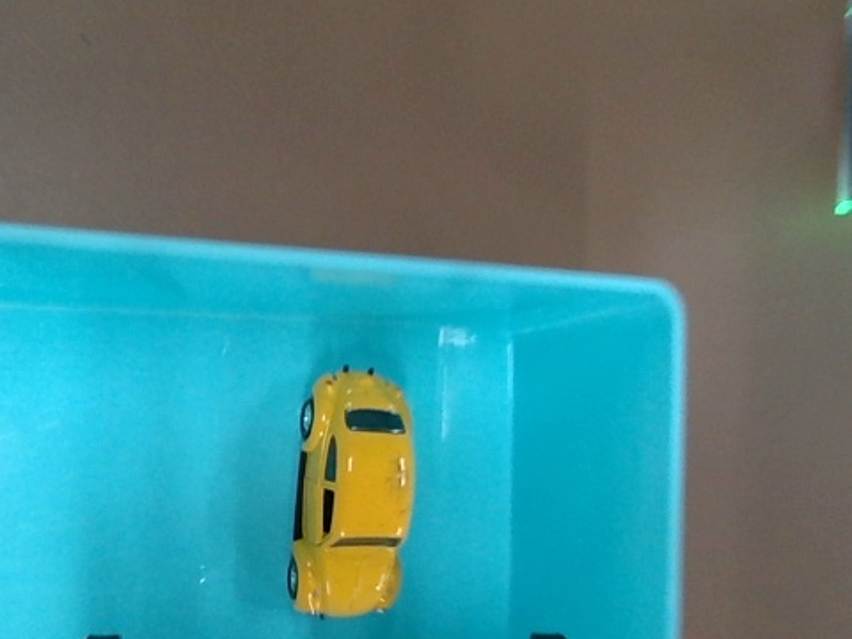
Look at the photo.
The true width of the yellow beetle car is 4.9 centimetres.
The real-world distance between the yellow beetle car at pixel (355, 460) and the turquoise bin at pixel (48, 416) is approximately 11.7 centimetres.
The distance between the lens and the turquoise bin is 25.9 centimetres.
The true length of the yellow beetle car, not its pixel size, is 9.4 centimetres.
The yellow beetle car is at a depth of 25.7 centimetres.
